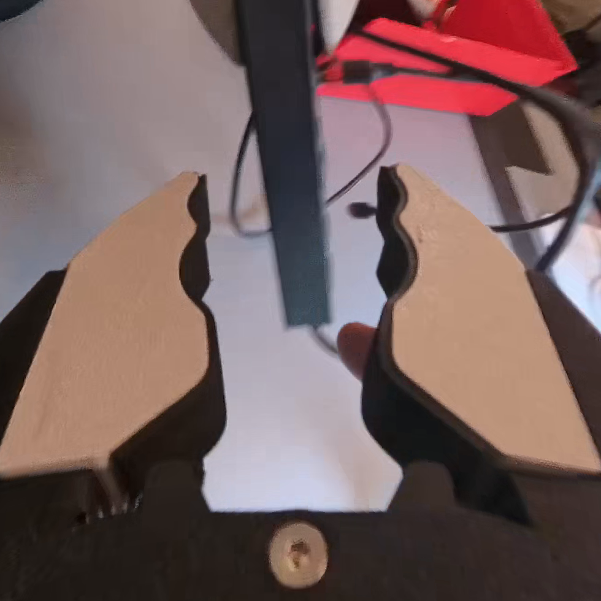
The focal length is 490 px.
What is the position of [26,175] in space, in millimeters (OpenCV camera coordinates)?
(-155, -74, 270)

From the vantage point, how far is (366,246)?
389 mm

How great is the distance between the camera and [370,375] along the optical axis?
9.0 cm

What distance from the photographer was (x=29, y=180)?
0.270 metres

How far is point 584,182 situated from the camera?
9.50 inches

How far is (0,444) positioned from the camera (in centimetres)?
6.8

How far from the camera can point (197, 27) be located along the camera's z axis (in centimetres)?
36.5

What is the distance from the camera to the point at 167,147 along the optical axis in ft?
1.054

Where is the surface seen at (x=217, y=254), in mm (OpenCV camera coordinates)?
(-54, -35, 319)

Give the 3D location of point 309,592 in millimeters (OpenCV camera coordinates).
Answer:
(1, 26, 53)

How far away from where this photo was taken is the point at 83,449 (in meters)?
0.068

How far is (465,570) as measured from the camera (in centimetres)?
5.5
